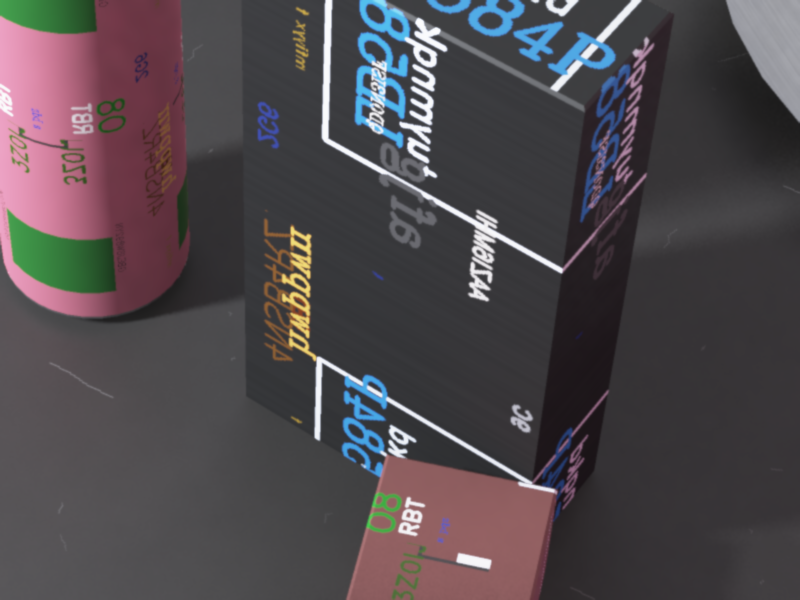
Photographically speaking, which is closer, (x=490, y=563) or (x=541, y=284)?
(x=541, y=284)

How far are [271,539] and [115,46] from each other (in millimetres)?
138

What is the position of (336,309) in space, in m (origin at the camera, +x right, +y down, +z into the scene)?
(-0.016, 0.002, 0.646)

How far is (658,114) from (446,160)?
212 millimetres

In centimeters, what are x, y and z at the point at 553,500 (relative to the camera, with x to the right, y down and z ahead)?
(3.9, 5.0, 64.1)

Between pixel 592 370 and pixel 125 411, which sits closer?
pixel 592 370

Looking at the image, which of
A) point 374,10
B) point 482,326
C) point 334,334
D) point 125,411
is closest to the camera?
point 374,10

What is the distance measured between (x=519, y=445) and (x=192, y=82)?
0.647ft

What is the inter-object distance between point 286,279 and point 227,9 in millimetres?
171

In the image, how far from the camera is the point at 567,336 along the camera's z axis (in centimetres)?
60.8

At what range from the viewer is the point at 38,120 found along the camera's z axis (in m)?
0.652

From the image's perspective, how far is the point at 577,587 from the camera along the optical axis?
26.38 inches

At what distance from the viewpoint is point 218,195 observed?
74.9 centimetres

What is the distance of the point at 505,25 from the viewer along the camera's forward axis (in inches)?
21.69

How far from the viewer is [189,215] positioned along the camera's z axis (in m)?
0.744

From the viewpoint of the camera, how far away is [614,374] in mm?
714

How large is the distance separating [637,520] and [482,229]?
0.131m

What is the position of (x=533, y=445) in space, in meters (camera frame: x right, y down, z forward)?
(0.033, 0.036, 0.633)

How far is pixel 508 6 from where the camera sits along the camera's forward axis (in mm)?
555

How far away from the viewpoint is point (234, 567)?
670 millimetres

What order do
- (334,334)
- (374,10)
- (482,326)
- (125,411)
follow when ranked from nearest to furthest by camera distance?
(374,10)
(482,326)
(334,334)
(125,411)
